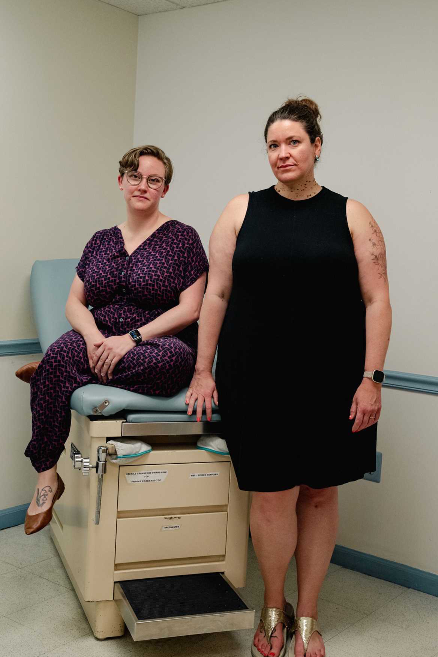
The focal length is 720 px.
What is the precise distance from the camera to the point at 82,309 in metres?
2.36

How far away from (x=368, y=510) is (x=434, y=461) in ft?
1.14

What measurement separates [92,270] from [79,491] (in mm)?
713

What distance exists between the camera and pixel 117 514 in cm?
205

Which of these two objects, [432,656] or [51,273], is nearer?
[432,656]

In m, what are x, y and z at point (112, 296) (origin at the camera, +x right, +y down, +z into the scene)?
(-0.35, -0.11, 2.36)

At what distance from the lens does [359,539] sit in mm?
2746

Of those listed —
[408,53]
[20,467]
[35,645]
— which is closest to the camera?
[35,645]

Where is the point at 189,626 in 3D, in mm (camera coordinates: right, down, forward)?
(-78, 779, 1870)

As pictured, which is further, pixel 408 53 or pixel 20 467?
pixel 20 467

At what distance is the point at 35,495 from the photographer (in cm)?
226

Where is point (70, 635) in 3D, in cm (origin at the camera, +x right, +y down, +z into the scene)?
(-44, 91, 212)

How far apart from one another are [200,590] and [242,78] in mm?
2034

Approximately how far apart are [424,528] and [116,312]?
1.34 meters

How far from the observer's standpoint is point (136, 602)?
194 centimetres

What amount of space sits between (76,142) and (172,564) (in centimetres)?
185

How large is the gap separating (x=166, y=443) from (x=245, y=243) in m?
0.67

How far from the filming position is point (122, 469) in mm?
2024

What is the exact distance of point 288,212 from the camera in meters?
2.00

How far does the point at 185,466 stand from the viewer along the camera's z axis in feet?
6.89

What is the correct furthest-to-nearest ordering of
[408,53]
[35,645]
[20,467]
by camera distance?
1. [20,467]
2. [408,53]
3. [35,645]

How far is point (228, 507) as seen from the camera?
2156 millimetres

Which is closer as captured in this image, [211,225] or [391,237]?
[391,237]
